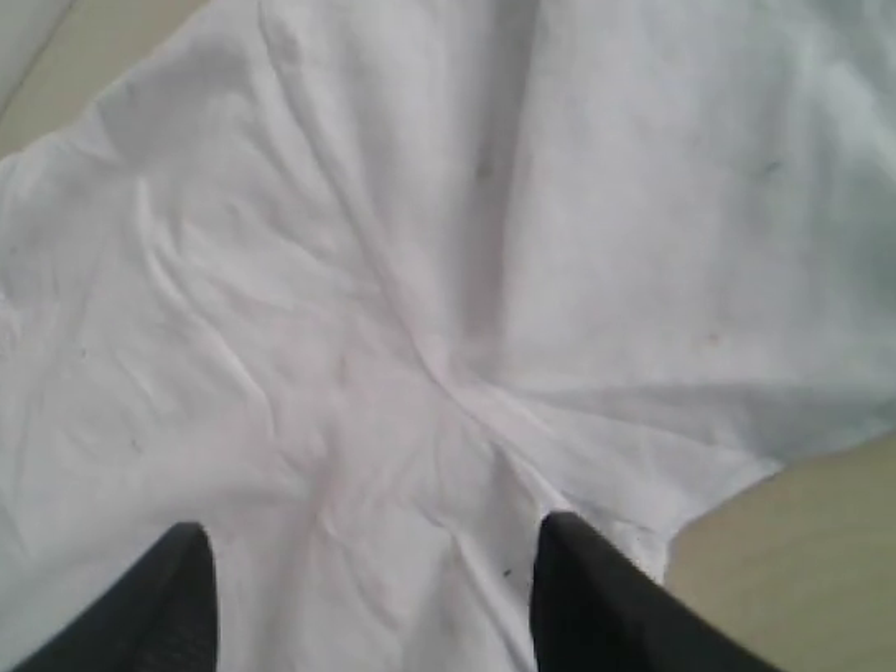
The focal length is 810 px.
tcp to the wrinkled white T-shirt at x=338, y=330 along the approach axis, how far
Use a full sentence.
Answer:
The remaining forward travel before the fingers are even with the wrinkled white T-shirt at x=338, y=330 is 134 mm.
